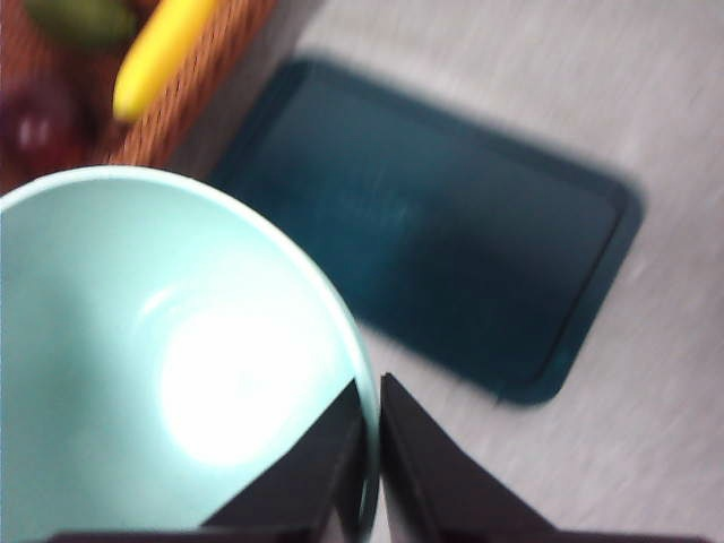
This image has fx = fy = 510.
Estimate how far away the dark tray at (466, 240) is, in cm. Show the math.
Actual span ~ 26.6 cm
Opposite edges: (238, 133), (598, 307)
Apparent span = sqrt((598 - 238)**2 + (307 - 133)**2) = 400 px
Distance from the camera = focal length * actual span / apparent span = 510 * 26.6 / 400 = 33.9 cm
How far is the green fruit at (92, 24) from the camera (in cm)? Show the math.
Actual span ~ 6.6 cm
Opposite edges: (39, 24), (136, 24)
Apparent span = 136 - 39 = 97 px
Distance from the camera = focal length * actual span / apparent span = 510 * 6.6 / 97 = 34.7 cm
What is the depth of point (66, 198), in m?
0.12
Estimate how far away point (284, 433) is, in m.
0.15
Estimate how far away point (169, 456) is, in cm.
15.7
